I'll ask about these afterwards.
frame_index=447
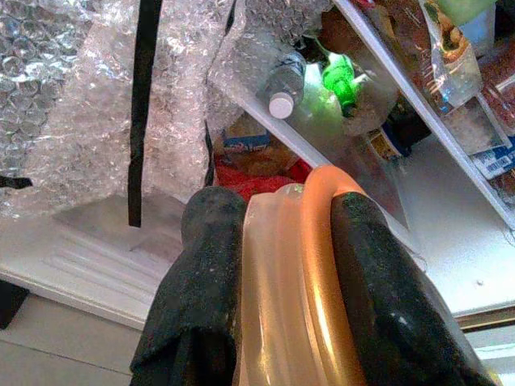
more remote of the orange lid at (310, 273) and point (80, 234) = point (80, 234)
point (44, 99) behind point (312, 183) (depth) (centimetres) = 10
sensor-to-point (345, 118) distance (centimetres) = 67
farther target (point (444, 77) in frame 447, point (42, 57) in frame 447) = point (444, 77) in frame 447
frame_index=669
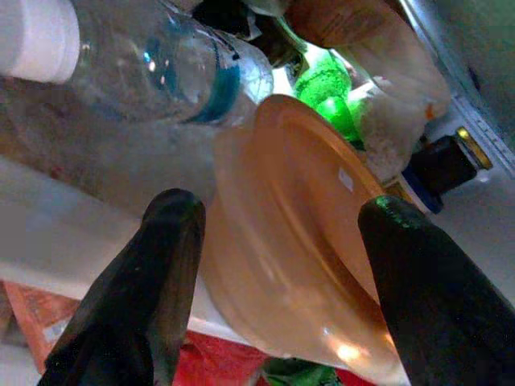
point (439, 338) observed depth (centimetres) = 6
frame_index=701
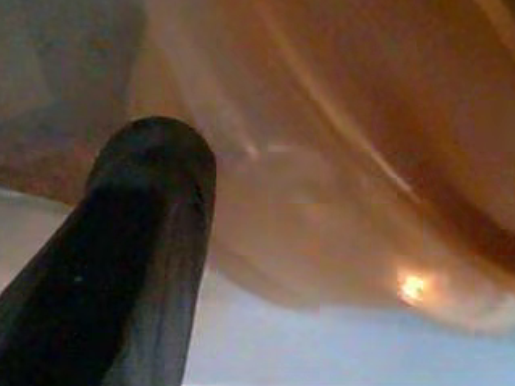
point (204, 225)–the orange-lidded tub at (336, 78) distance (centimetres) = 3
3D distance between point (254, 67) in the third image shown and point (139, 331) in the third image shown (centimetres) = 5
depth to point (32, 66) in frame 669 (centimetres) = 10
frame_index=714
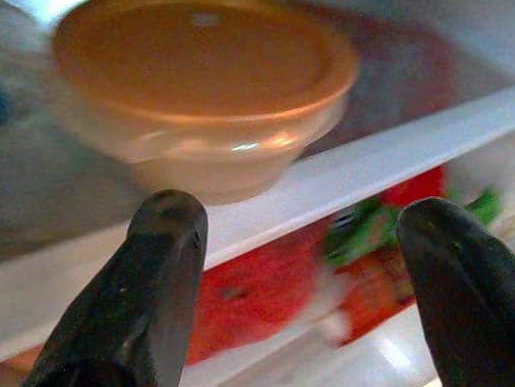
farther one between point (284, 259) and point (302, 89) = point (284, 259)
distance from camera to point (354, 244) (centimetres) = 33
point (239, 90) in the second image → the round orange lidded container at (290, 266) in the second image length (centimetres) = 12
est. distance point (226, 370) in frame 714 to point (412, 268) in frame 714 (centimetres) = 28
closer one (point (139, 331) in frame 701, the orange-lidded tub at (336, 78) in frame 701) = point (139, 331) in frame 701
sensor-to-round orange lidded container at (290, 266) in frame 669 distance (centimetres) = 10
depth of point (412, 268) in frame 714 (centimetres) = 10
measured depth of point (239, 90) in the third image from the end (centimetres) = 18
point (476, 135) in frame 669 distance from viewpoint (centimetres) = 44
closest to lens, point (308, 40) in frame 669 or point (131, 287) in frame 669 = point (131, 287) in frame 669
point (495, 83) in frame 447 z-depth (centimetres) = 38
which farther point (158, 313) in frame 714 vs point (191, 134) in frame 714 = point (191, 134) in frame 714
